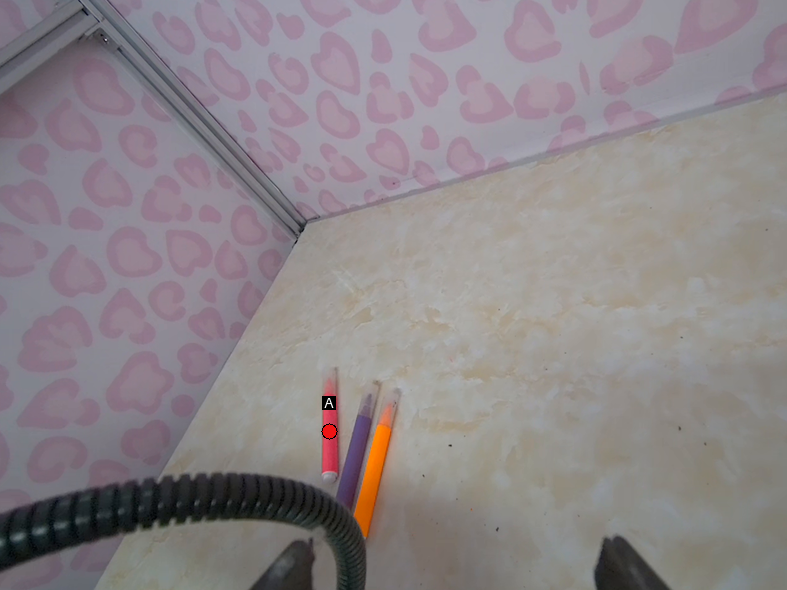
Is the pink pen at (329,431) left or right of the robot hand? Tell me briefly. For the pink pen at (329,431), it's left.
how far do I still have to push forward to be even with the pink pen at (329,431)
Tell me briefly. Still 28.5 centimeters.
